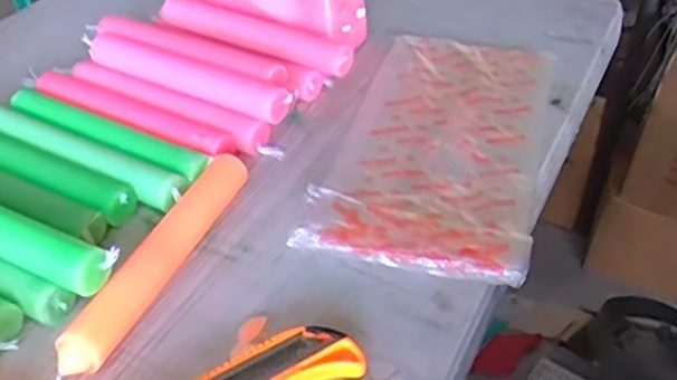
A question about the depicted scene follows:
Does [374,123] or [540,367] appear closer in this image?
[374,123]

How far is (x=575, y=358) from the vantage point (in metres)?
0.690

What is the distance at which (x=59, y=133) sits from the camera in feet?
1.791

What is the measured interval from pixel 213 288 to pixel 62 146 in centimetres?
17.4

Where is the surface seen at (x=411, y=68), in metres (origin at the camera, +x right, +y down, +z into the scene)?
(0.066, -0.109, 0.645)

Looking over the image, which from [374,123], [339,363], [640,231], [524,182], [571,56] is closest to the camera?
[339,363]

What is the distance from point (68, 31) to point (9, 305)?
37.8cm

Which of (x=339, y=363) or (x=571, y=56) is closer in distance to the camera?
(x=339, y=363)

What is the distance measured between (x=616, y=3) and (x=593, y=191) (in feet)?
2.232

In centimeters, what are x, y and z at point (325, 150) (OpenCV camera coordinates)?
(-1.0, -3.1, 56.1)

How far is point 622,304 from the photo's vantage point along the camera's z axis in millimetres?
739

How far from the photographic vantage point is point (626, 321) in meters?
0.721

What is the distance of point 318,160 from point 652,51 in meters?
0.985

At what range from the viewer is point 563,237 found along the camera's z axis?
4.847ft

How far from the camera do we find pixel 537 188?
0.535 meters

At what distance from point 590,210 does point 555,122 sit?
2.919ft

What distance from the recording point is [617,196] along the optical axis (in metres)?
1.336

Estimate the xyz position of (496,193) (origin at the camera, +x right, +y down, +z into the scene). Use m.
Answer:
(0.114, 0.003, 0.515)

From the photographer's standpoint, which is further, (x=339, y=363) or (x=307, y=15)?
(x=307, y=15)

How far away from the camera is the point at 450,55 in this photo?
2.142 feet

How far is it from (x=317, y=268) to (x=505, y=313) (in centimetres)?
104.0

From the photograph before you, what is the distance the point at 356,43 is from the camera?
669 mm

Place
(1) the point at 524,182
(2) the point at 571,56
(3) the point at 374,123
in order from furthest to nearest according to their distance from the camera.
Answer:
(2) the point at 571,56 → (3) the point at 374,123 → (1) the point at 524,182
